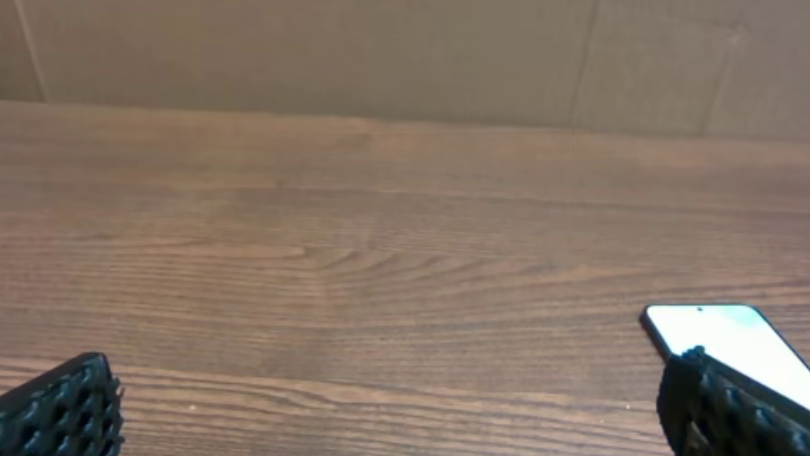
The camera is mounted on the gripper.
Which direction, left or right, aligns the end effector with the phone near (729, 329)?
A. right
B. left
A
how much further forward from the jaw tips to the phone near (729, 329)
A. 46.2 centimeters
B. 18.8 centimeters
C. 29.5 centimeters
B
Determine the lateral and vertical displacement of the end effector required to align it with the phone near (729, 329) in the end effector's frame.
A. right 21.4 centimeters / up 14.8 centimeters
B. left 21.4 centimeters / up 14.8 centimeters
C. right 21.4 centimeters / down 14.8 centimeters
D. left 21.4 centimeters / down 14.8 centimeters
C
